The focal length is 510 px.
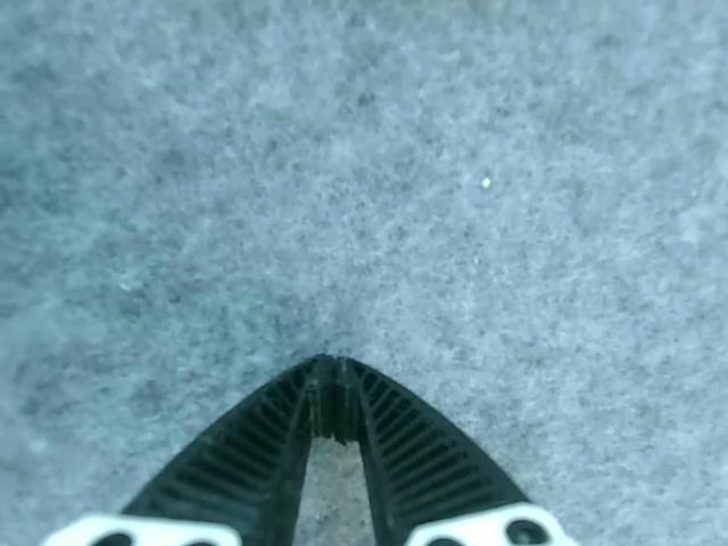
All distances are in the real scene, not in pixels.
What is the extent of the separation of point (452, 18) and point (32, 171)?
8.9 centimetres

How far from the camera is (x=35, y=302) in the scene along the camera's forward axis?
0.11 metres

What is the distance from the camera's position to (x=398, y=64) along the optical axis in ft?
0.34

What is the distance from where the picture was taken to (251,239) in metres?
0.11

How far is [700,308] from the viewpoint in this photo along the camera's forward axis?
0.12 metres

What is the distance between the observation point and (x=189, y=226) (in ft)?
0.35

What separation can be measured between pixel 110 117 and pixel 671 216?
12.0 cm

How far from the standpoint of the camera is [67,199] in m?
0.10

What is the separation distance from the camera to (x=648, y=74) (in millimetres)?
106

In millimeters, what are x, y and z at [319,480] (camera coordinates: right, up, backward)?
(-14, -48, -120)

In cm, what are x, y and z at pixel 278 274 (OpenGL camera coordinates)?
(-2.1, 0.0, -10.9)

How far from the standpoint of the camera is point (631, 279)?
0.12 m

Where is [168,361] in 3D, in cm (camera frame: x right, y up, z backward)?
(-4.5, -1.8, -11.0)

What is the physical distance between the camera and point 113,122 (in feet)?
0.34

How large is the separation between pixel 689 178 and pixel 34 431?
153mm
